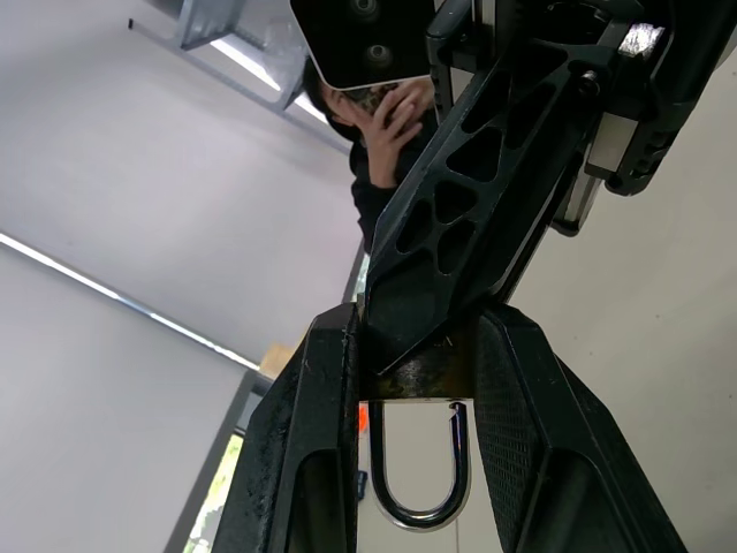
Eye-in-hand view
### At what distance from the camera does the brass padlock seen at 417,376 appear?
Roughly 3.5 in

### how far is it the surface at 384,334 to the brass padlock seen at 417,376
Roughly 0.4 in

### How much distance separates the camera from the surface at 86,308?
Roughly 35.1 in

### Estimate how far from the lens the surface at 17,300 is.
Roughly 33.6 in

